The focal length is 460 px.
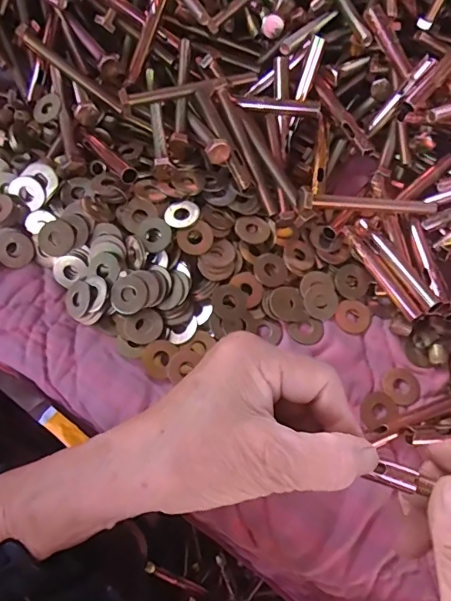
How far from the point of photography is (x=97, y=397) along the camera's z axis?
0.291 m

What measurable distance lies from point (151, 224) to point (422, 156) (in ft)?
0.734

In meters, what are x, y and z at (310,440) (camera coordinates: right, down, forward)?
(0.036, 0.058, 0.192)

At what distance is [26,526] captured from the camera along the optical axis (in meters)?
0.197

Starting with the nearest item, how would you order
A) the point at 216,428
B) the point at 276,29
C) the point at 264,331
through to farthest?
1. the point at 216,428
2. the point at 264,331
3. the point at 276,29

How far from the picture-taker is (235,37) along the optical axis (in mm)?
409

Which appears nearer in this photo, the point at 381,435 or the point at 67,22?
the point at 381,435

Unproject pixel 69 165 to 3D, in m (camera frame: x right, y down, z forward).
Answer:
(-0.112, -0.096, 0.329)

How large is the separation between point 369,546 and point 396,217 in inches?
8.64

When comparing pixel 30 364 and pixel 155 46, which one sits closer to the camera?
pixel 30 364

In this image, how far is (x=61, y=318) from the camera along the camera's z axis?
309 millimetres

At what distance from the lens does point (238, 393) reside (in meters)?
0.196

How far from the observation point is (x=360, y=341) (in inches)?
12.60

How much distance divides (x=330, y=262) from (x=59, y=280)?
7.54 inches

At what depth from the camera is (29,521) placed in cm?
19.6

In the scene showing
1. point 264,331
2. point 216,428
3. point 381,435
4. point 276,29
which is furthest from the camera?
point 276,29

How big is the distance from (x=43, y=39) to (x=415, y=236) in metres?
0.329

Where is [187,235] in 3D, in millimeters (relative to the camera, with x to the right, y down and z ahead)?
(-26, -44, 316)

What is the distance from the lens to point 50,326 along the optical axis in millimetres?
307

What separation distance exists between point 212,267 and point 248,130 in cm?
11.1

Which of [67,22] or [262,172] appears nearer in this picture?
[262,172]

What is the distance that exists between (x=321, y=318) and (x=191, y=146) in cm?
15.9

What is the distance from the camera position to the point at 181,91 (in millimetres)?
349
